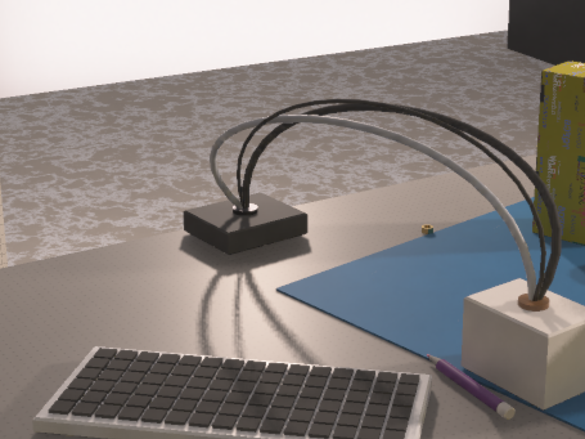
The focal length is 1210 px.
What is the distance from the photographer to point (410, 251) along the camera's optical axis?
1.319m

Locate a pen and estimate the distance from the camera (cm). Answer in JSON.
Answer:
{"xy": [473, 388], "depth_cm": 101.3}

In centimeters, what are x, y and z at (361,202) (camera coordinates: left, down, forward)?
(-8.5, -2.0, 147.7)

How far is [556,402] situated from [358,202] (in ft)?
1.746

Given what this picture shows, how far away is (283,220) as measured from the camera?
4.412 feet

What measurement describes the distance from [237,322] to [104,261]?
0.702 ft

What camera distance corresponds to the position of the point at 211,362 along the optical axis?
104.8 centimetres

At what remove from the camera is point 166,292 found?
123.0 centimetres

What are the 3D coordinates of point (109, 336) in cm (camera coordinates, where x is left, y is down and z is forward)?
(16.8, 10.8, 113.7)

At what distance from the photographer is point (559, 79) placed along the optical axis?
1292mm

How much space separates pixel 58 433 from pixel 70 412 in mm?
18

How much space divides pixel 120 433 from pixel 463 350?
302mm

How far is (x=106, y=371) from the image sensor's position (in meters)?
1.036

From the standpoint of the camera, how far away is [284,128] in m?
1.312

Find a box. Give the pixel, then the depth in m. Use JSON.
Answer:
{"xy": [580, 148], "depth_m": 1.299}

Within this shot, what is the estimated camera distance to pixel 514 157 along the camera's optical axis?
107.1 centimetres
